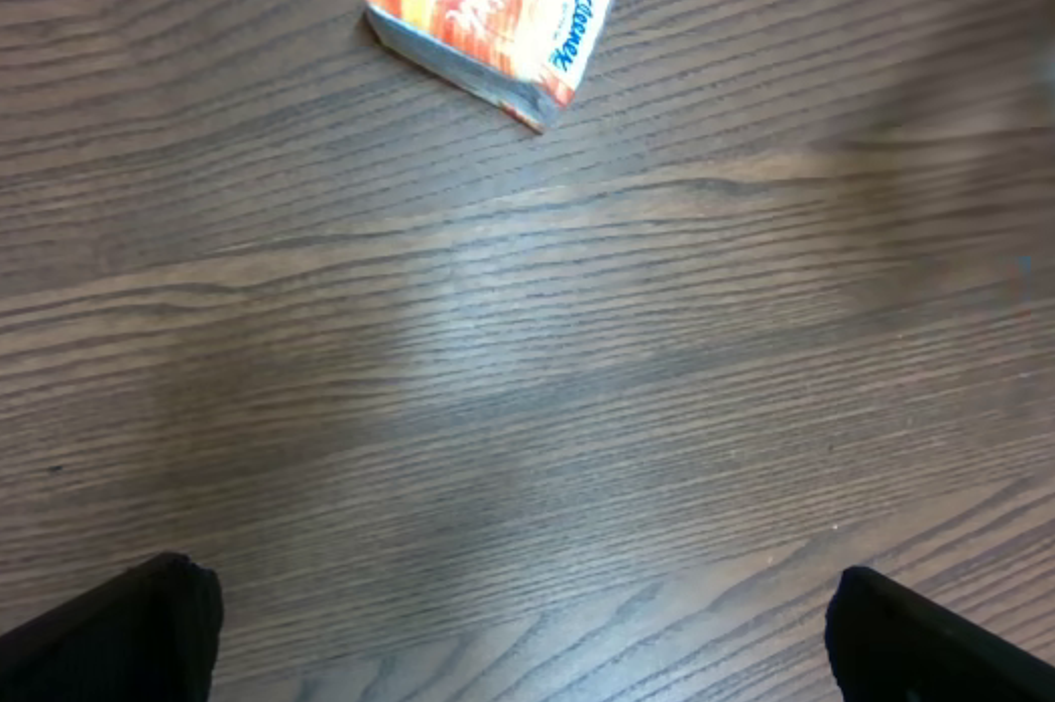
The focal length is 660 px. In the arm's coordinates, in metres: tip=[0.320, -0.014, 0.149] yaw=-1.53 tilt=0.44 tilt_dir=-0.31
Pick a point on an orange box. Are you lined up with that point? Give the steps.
Orange box: at (507, 47)
Where the gripper would land: (450, 431)
Error right in the image ≈ 0.016 m
Error up in the image ≈ 0.132 m
Image right, in the arm's axes = (cos(yaw), sin(yaw)) = (cos(-1.53), sin(-1.53)) = (0.041, -0.999)
Image up, in the arm's axes = (-sin(yaw), cos(yaw)) = (0.999, 0.041)
Move = error right × image right + error up × image up = 0.016 × (0.041, -0.999) + 0.132 × (0.999, 0.041) = (0.133, -0.011) m
Target = tip + move = (0.320, -0.014) + (0.133, -0.011) = (0.453, -0.025) m
Length of the move = √(0.133² + (-0.011)²) = 0.133 m
Lined up (within 0.02 m)? 0.133 ≥ 0.02, so no
